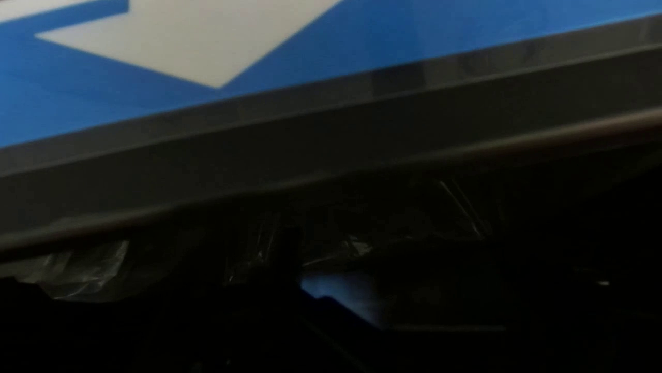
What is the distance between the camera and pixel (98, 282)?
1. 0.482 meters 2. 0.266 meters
2
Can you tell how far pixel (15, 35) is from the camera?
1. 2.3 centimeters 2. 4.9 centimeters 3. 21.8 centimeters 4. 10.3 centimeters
4
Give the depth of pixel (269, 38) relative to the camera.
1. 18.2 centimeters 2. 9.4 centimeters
2
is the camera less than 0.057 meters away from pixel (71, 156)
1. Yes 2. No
2
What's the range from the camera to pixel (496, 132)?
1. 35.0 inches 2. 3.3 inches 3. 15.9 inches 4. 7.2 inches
2
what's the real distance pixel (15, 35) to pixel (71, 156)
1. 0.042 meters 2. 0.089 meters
1
